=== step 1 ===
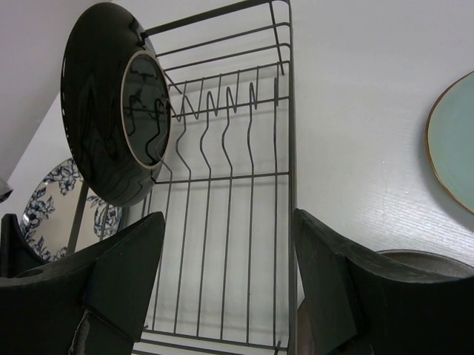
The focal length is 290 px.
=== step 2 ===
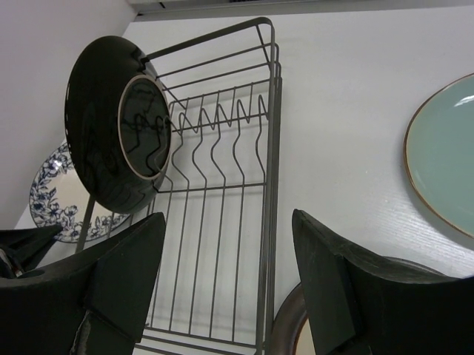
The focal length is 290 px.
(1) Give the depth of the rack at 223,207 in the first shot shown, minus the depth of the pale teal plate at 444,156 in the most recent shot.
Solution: 7.4 cm
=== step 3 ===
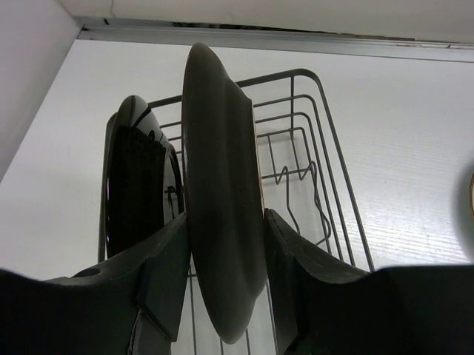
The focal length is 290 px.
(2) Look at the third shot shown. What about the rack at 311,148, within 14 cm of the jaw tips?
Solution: no
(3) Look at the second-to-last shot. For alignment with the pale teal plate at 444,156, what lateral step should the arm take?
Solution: right: 23.4 cm
